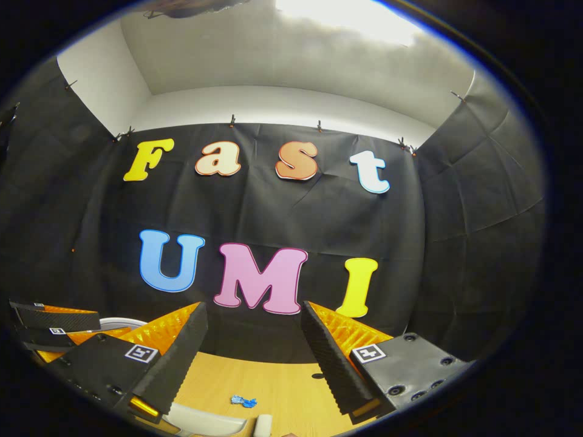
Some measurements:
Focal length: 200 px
When you look at this picture and think about how far things are from the camera, which would you say is nearer, the spot at (x=294, y=261) or the spot at (x=342, y=192)? The spot at (x=294, y=261).
When you look at this picture and think about how far things are from the camera, which would you say is nearer, the spot at (x=392, y=169) or the spot at (x=276, y=319)? The spot at (x=276, y=319).
When you look at this picture and think about how far things are from the camera, which would you say is nearer, the spot at (x=211, y=137) or the spot at (x=371, y=239)? The spot at (x=371, y=239).
How far from the camera would you say the spot at (x=238, y=245) is (centimetres)? 94.0 cm.
